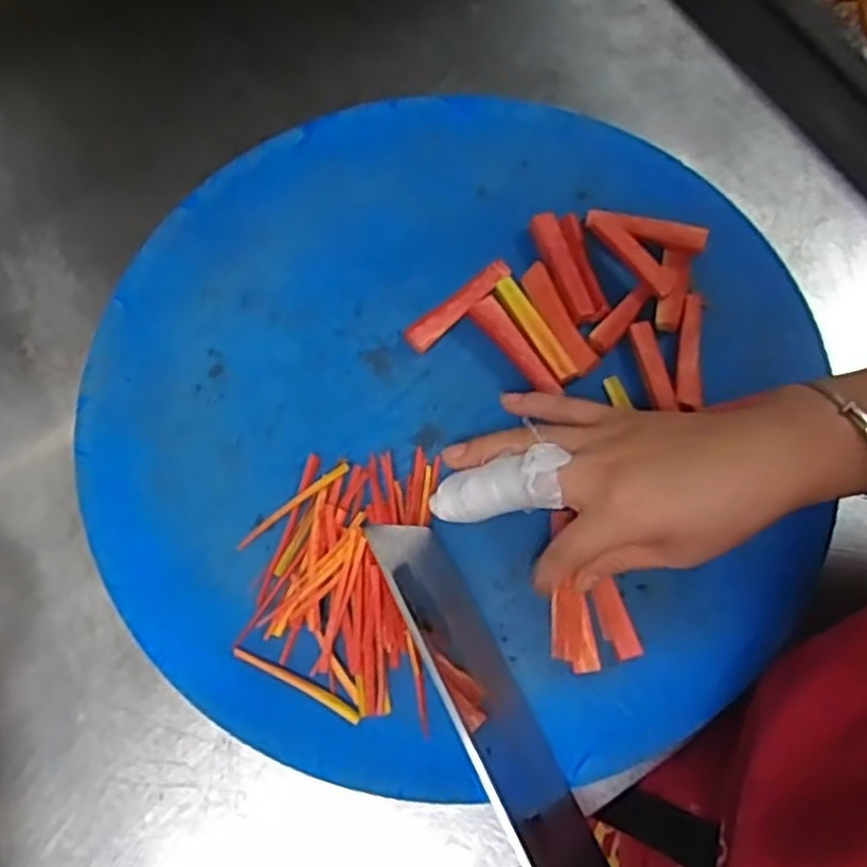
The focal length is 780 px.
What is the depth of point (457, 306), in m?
0.441
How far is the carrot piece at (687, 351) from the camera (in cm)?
43.6
